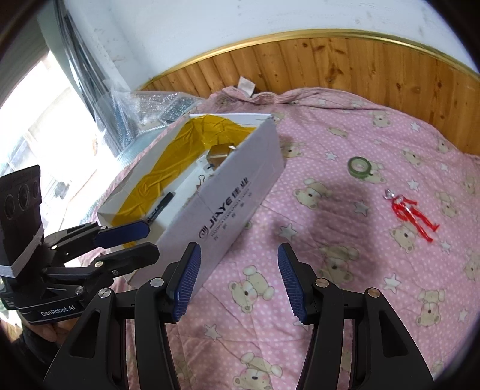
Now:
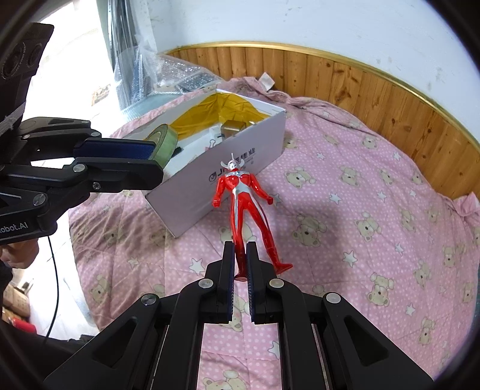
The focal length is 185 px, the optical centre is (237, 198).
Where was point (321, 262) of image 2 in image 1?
hidden
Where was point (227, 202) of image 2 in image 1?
[232, 250]
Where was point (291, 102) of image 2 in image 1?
[280, 100]
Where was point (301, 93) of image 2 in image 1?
[287, 87]
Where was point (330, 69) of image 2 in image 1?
[308, 48]
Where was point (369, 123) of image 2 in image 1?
[373, 97]
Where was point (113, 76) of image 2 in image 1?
[97, 127]
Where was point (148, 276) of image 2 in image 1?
hidden
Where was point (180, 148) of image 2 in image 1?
[171, 194]
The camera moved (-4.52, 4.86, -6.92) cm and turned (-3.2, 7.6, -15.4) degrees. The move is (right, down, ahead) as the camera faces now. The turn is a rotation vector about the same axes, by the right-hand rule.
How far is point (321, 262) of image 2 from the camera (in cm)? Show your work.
Same point in image 1: hidden, so can't triangulate
Depth ≈ 26.5 cm
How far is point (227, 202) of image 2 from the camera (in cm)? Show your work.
Same point in image 1: (232, 250)
Lens distortion: small
With the camera's turn undone = (232, 250) rotated by (3.2, -7.6, 15.4) degrees = (195, 233)
Parallax in x = 195 − 227 = -32 px
Pixels from centre = 195 − 237 = -42 px
Depth = (focal length × move right − pixels from centre × move ahead) / parallax = (185 × (-4.52) − (-42) × (-6.92)) / (-32) = (-836.2 − 290.64) / (-32) = -1126.84 / (-32) = 35.2 cm
